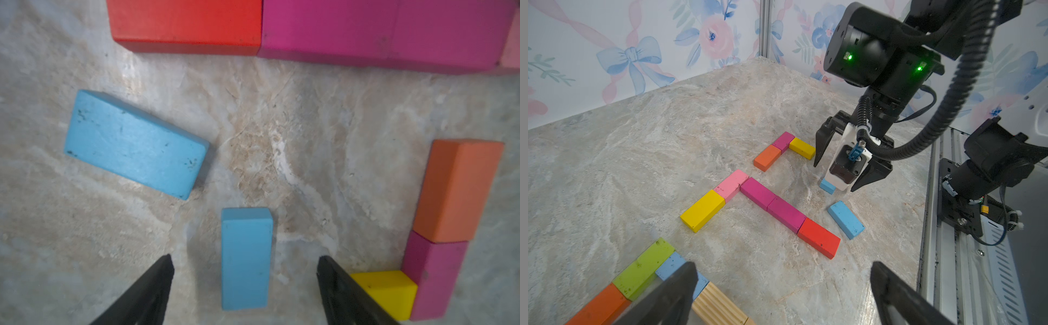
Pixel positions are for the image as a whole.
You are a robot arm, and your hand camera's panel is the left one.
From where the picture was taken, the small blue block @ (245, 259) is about 106 millimetres away.
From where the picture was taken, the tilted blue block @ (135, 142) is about 83 millimetres away.
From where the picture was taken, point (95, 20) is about 82 millimetres away.
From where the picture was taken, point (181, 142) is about 85 millimetres away.
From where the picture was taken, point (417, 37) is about 84 millimetres away.
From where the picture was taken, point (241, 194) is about 110 millimetres away.
